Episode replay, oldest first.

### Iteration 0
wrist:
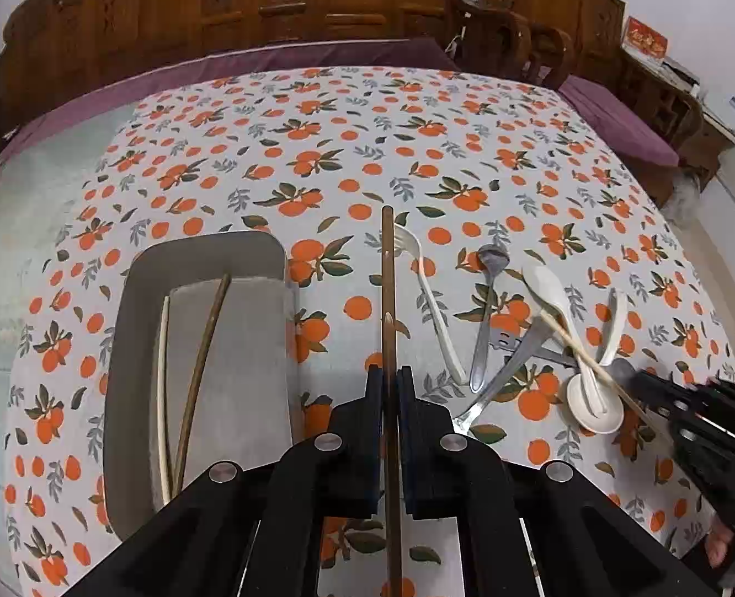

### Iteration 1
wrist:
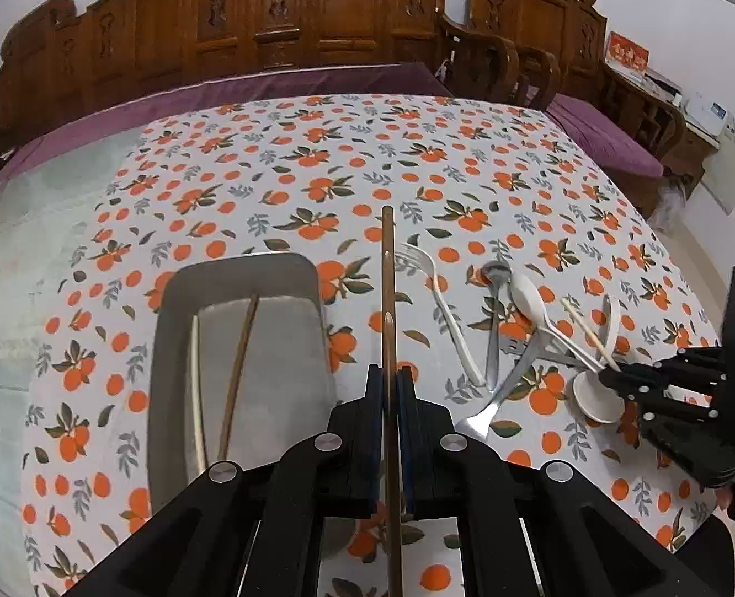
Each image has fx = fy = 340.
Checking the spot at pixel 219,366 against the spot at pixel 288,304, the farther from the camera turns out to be the spot at pixel 288,304.
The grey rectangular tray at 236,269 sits 25.6cm from the camera.
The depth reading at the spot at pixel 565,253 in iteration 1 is 34.9cm.
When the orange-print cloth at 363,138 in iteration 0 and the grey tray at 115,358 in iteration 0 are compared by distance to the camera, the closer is the grey tray.
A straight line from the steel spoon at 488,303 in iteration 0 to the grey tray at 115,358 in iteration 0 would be 27.8cm long.
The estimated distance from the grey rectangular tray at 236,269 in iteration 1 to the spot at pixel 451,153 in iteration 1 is 35.4cm.
